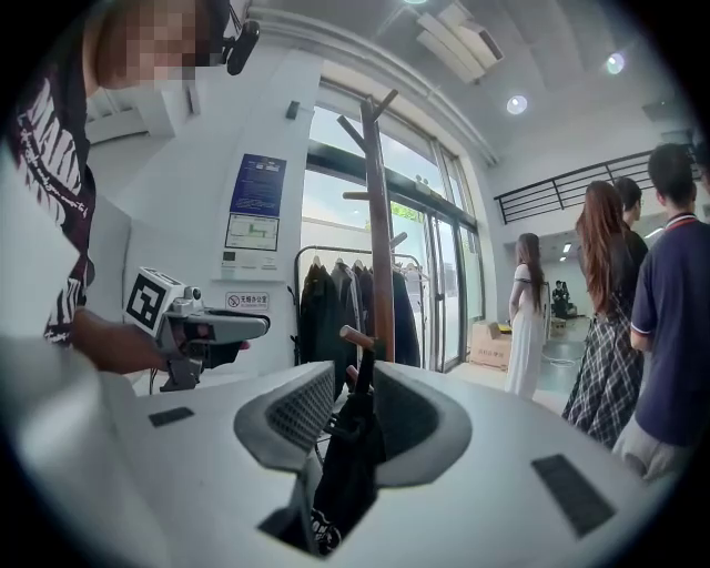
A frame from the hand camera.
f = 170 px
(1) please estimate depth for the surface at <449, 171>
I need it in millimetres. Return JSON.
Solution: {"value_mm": 3028}
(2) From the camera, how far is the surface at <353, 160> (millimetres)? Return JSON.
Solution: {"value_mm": 1545}
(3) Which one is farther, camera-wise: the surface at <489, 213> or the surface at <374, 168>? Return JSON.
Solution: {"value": "surface at <489, 213>"}
